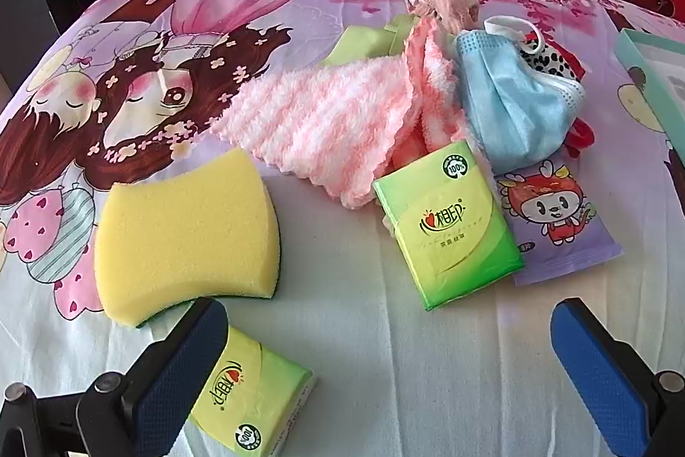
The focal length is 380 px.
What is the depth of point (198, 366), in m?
0.085
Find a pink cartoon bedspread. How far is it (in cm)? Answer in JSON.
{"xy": [442, 444], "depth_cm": 13.7}
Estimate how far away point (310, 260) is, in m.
0.187
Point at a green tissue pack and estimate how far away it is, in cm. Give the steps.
Pixel: (452, 234)
Endpoints: (418, 160), (476, 289)
Apparent size = sqrt((476 - 418)^2 + (289 - 160)^2) = 141 px
Actual size ≈ 6.3 cm
Depth = focal length * actual size / apparent size = 380 * 6.3 / 141 = 17.0 cm
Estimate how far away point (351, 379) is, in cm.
15.4
